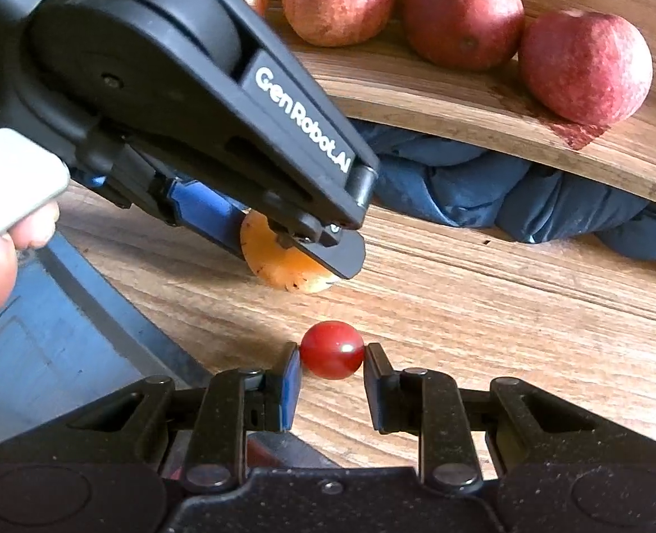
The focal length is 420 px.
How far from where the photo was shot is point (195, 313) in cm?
20.0

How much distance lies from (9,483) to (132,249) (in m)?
0.197

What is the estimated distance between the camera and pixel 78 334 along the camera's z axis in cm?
18.3

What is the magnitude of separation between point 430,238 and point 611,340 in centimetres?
11.6

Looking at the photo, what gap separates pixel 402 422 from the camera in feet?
0.335

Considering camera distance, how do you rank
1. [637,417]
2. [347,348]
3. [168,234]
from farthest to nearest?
[168,234] > [637,417] > [347,348]

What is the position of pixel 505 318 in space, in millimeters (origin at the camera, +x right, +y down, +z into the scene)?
(88, 26, 194)

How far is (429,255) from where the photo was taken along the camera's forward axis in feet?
0.711

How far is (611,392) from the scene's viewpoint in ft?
0.546

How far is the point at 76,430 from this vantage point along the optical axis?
0.062 meters

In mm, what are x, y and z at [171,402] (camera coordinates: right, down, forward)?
(-35, 30, 85)

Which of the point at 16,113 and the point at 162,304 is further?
the point at 162,304

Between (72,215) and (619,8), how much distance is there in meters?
0.354

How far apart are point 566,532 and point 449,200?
6.68 inches

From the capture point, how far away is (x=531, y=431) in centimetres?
6.6

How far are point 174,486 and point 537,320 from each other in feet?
0.621

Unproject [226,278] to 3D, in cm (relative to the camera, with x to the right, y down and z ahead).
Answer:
(-5.2, 0.7, 21.2)

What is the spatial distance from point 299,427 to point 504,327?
108mm

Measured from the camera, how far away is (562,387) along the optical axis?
0.171 metres

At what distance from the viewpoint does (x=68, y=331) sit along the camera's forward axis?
0.604 ft

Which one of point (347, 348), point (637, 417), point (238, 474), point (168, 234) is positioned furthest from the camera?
point (168, 234)

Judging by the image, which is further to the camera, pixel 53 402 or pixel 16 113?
pixel 53 402
